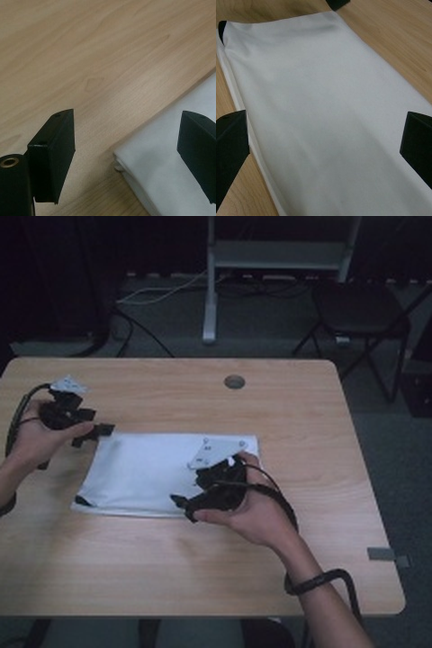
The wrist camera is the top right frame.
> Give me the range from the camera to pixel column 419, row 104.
23.1 cm.
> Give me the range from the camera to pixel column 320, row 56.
24.3 cm.
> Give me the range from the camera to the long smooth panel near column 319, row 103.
20.3 cm.
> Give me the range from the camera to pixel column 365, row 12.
34.5 cm.
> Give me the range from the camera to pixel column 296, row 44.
25.3 cm.
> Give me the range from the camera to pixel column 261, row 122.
17.7 cm.
